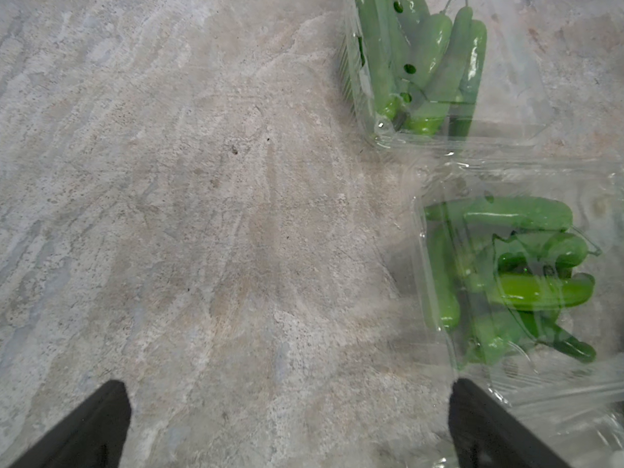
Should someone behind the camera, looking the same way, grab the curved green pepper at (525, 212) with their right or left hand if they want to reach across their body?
left

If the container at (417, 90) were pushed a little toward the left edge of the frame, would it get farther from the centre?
no

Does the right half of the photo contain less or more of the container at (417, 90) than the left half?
more

